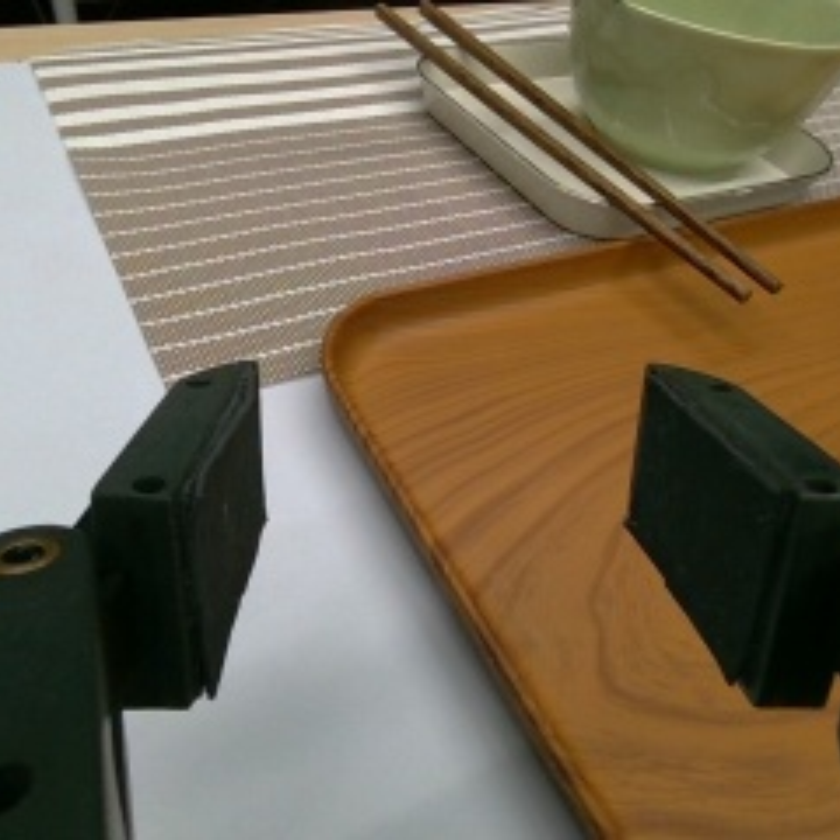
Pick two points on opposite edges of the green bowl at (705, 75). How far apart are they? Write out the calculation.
Actual size ~ 10.0 cm
Opposite edges: (575, 87), (834, 87)
Apparent size = 834 - 575 = 259 px
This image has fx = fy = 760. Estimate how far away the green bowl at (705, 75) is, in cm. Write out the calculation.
Distance from the camera = focal length * actual size / apparent size = 760 * 10.0 / 259 = 29.3 cm
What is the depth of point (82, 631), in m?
0.062
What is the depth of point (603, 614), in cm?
17.1
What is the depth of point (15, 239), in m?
0.248
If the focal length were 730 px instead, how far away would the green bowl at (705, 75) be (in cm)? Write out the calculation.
Distance from the camera = focal length * actual size / apparent size = 730 * 10.0 / 259 = 28.2 cm
